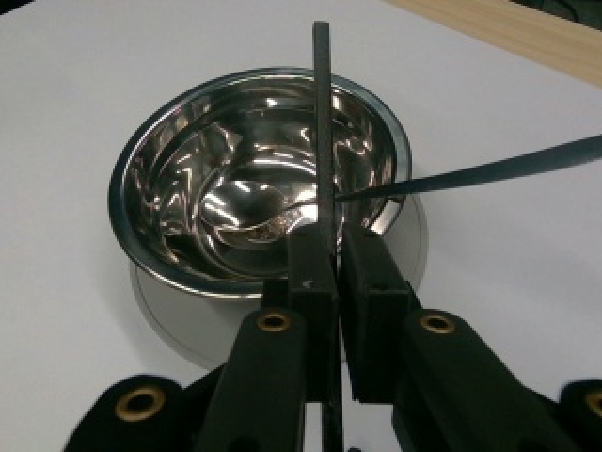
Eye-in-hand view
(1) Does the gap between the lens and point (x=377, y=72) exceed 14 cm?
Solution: Yes
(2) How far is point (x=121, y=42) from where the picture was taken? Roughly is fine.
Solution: 35 cm
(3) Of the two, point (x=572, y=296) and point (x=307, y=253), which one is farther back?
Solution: Point (x=572, y=296)
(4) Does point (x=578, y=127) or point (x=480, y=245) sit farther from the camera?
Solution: Point (x=578, y=127)
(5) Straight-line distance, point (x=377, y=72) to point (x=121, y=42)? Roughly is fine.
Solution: 22 cm
